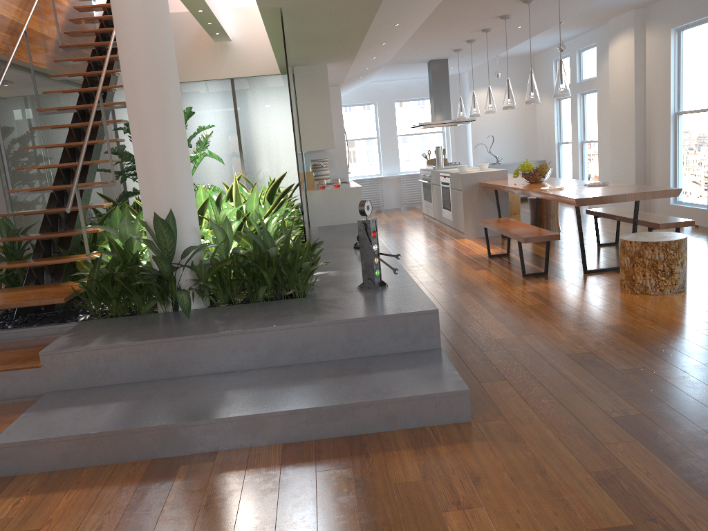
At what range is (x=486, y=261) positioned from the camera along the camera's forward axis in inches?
248

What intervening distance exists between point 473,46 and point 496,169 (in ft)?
6.50

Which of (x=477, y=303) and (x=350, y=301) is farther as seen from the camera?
(x=477, y=303)

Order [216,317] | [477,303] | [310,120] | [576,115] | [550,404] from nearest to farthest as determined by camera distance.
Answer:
[550,404] → [216,317] → [477,303] → [310,120] → [576,115]

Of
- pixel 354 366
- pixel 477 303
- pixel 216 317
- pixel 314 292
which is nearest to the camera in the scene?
pixel 354 366

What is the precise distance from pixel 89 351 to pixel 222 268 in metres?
0.97

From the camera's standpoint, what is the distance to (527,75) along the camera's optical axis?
38.8ft

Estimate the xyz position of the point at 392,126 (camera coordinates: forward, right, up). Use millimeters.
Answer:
(12356, 773, 2808)

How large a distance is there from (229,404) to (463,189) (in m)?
5.56

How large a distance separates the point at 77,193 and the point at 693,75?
6907 mm

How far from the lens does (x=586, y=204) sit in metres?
4.91

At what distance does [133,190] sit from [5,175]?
5.11 ft

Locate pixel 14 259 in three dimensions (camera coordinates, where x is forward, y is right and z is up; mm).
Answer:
(4612, -2556, 44)

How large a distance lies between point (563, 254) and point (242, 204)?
341 cm

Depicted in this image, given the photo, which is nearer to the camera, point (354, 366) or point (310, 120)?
point (354, 366)

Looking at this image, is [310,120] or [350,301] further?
[310,120]

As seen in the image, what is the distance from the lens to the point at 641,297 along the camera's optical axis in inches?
176

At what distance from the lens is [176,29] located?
296 inches

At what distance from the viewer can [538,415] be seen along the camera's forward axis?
2759 millimetres

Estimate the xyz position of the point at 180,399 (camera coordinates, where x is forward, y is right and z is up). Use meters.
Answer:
(2.92, -0.83, -0.64)

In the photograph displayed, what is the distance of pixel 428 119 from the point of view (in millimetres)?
12524

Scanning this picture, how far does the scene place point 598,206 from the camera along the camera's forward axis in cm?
977

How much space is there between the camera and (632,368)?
319 centimetres
